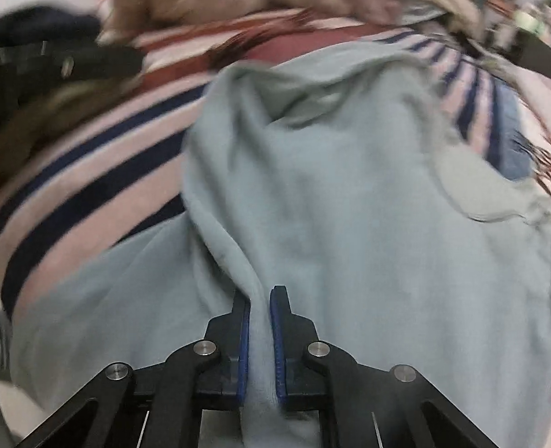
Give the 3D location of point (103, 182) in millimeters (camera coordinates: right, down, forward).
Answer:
(-141, -34, 199)

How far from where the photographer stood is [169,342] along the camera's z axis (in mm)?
129

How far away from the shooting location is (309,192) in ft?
0.569

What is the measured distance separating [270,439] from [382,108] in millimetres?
242

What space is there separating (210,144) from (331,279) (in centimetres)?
10.7

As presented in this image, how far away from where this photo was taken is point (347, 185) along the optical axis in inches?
7.16

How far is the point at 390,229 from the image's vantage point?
17.4 cm

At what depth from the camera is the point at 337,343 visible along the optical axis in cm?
13.6

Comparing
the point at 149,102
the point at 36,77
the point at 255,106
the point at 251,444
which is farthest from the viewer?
the point at 149,102

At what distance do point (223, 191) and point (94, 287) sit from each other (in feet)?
0.319

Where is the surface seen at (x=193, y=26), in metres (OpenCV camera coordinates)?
(-0.179, -0.454, 0.511)

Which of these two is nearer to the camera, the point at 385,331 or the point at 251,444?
the point at 251,444

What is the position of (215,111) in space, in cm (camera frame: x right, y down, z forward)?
(-3.8, -7.4, 17.2)

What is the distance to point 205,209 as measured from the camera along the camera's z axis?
0.154 meters

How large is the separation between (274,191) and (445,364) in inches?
6.10

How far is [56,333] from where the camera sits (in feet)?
0.392

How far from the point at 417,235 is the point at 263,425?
15.3cm

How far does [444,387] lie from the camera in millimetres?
123

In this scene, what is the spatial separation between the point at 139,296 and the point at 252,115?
13.7 cm

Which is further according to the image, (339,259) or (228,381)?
(339,259)

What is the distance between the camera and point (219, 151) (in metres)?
0.165

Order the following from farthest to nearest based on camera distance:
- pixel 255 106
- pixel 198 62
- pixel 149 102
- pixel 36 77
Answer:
pixel 198 62
pixel 149 102
pixel 255 106
pixel 36 77

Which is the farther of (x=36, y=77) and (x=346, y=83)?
(x=346, y=83)
